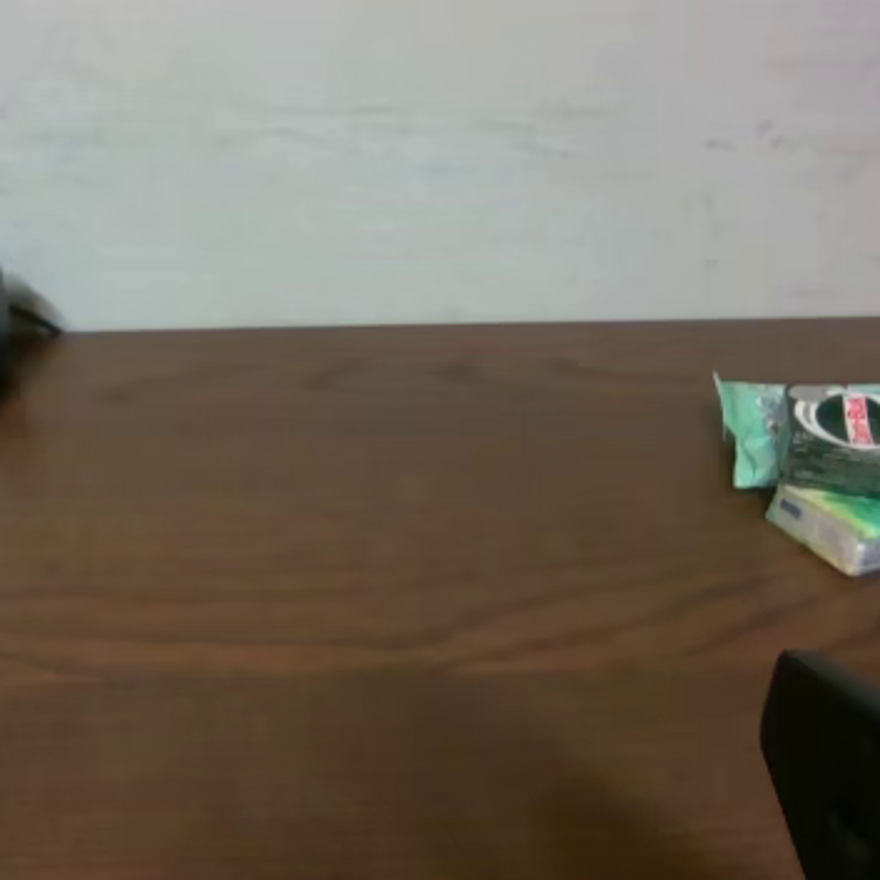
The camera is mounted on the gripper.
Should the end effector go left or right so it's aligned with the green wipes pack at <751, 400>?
right
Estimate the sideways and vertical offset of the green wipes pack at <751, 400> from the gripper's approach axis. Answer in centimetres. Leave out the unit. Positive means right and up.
(23.1, -9.2)
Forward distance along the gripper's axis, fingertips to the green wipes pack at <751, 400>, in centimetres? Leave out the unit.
34.7
